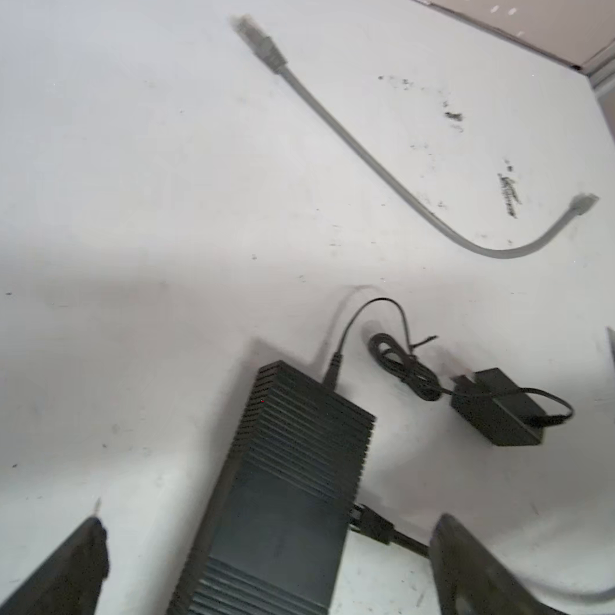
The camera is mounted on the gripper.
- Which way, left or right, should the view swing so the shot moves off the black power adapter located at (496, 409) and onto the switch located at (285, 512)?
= left
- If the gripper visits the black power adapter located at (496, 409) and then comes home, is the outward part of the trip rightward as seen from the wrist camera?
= yes
